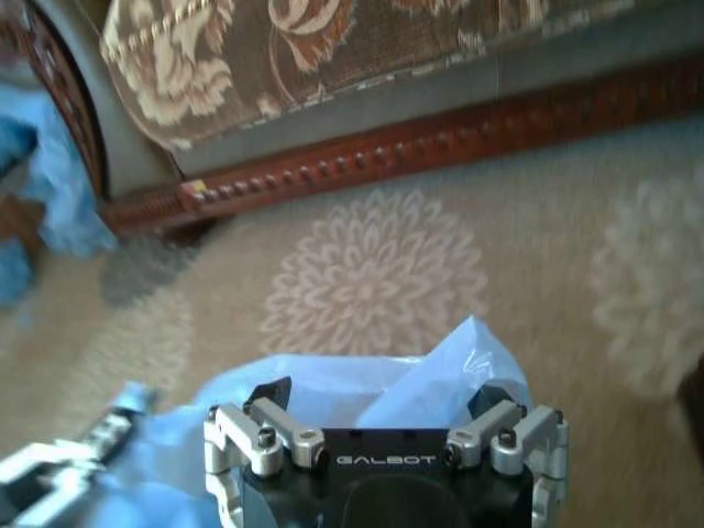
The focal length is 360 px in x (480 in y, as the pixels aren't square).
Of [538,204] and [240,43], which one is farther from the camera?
[538,204]

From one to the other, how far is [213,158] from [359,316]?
0.403 metres

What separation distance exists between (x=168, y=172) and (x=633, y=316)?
0.900 metres

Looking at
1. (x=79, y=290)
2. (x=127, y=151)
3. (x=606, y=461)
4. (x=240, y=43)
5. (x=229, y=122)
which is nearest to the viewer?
(x=606, y=461)

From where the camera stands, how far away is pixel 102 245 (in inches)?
41.81

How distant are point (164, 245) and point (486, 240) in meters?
0.846

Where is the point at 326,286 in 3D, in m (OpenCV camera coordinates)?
(-0.060, 0.024, 0.743)

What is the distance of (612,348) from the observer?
1.686ft

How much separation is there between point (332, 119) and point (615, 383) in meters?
0.556

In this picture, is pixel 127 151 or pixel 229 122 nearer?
pixel 229 122

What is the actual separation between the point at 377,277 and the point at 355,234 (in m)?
0.115

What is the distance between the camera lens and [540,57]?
1.869 feet

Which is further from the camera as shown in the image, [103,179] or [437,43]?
[103,179]

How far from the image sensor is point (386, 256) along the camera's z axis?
0.734 metres

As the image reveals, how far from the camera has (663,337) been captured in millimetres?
500

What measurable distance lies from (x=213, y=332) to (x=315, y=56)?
0.489m

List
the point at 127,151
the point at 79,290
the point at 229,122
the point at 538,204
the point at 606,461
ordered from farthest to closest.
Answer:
the point at 79,290 → the point at 127,151 → the point at 538,204 → the point at 229,122 → the point at 606,461

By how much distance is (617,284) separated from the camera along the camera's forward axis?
1.829 feet

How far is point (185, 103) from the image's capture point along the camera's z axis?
0.591 metres

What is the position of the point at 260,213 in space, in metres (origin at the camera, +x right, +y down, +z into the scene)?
(-0.250, -0.112, 0.937)

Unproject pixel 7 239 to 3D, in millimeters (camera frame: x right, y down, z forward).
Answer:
(-1077, -73, 1097)

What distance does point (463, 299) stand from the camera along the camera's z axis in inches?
24.76

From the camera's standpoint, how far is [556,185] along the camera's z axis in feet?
2.258
